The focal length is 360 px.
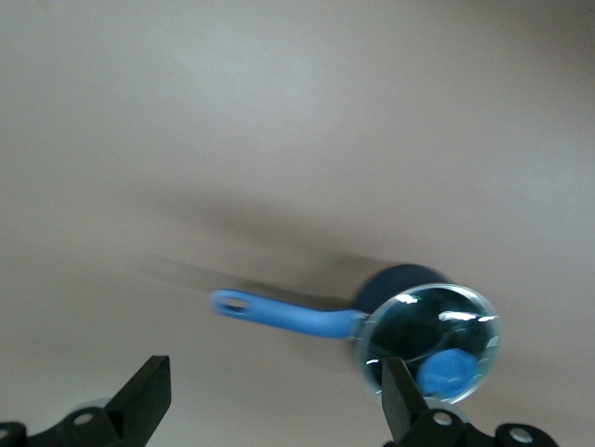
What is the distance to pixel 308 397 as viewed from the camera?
0.524m

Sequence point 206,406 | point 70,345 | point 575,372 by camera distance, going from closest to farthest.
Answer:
1. point 70,345
2. point 206,406
3. point 575,372

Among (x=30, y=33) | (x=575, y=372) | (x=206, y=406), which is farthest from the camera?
(x=575, y=372)

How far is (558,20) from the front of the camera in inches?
17.19

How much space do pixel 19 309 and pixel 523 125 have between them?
2.255ft

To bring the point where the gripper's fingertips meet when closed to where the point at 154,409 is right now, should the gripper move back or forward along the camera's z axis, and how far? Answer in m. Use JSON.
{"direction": "back", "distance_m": 0.028}

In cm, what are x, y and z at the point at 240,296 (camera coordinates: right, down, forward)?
(-6.4, 7.3, 38.4)

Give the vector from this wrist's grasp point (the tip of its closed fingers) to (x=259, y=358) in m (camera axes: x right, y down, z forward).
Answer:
(-0.046, 0.121, 0.337)

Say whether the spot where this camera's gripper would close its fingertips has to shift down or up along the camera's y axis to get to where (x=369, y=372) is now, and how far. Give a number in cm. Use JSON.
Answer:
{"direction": "down", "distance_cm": 10.6}

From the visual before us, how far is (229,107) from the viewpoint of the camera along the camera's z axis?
423 mm

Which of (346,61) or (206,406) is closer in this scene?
(346,61)

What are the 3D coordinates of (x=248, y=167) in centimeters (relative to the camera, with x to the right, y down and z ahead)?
(-6.3, -7.4, 44.1)

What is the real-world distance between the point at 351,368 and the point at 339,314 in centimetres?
15.8

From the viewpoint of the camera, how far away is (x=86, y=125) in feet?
1.350

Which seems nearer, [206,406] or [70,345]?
[70,345]

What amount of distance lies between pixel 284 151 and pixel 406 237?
19.8 cm

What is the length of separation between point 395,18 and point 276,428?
1.879 feet

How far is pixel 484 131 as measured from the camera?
460mm

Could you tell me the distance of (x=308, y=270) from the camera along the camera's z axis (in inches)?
18.89

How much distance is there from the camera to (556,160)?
479 millimetres

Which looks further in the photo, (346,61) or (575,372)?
(575,372)

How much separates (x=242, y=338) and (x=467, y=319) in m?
0.287

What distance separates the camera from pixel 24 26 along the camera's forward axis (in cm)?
38.3

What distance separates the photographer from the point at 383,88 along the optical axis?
0.435 metres

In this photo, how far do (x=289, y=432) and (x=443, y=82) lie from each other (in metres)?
0.529

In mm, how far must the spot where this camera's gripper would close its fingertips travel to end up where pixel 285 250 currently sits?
308

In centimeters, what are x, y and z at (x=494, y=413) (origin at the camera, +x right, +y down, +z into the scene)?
(30.7, 29.3, 56.5)
